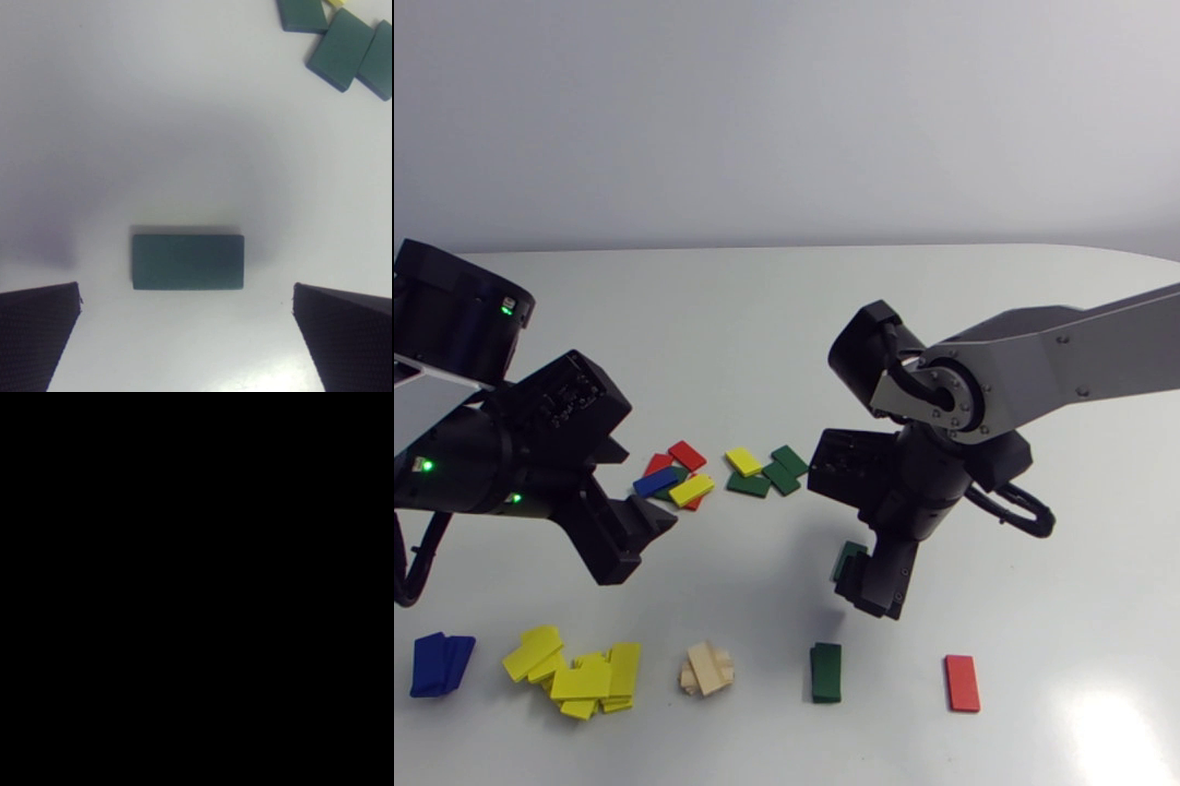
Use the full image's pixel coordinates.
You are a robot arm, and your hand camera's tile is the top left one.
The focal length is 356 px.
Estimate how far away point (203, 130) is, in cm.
14.0
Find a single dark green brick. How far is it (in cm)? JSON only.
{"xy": [188, 261], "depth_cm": 13.2}
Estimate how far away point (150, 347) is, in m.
0.134
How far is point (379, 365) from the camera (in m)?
0.063
